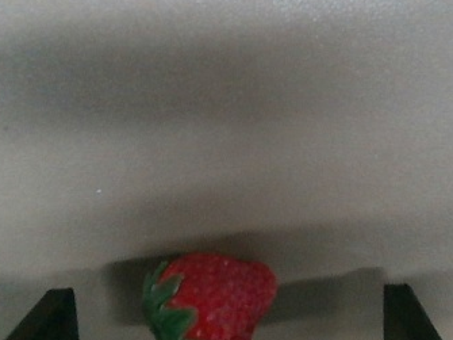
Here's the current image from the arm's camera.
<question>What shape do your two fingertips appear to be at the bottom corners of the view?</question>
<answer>They look like wedges, with outer edges that slant outward toward the bottom.</answer>
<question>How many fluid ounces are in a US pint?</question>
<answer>There are 16 US fluid ounces in a US pint.</answer>
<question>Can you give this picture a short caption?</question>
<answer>Strawberry between a robot's gripper fingers</answer>
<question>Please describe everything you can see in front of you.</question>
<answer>A red strawberry with green leaves on its left side sits at the bottom of my view, partly cut off by the edge. My two dark gripper fingers show in the lower corners, one on either side of it. The rest is a plain greyish-beige surface with soft bands of light and shadow.</answer>
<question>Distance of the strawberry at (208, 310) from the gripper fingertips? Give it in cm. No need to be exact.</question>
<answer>3</answer>
